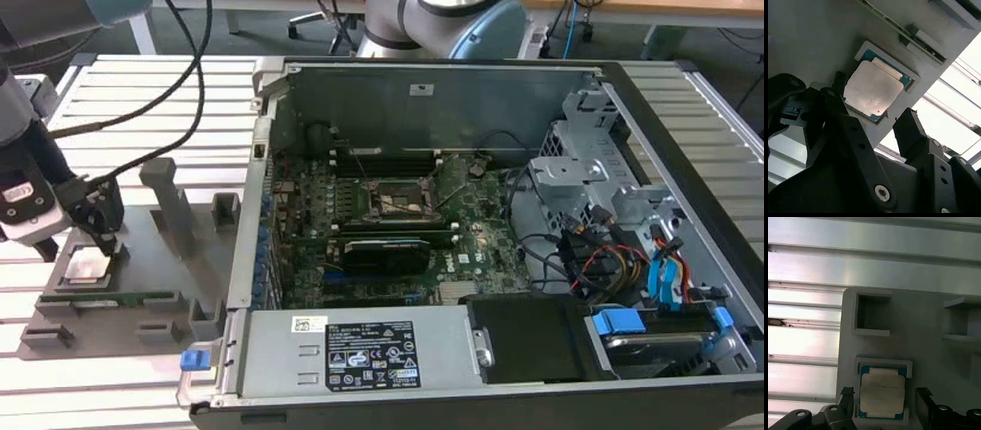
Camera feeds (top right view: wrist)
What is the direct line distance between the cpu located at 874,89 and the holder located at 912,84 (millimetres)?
Close to 32 mm.
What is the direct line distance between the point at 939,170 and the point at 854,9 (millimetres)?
Close to 129 mm.
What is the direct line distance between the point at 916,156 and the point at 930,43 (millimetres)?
Close to 81 mm.
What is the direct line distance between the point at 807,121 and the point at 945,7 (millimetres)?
Close to 122 mm.
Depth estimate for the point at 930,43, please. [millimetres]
Somewhere near 144 mm.
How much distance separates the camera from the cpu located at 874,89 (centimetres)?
16.6 cm.
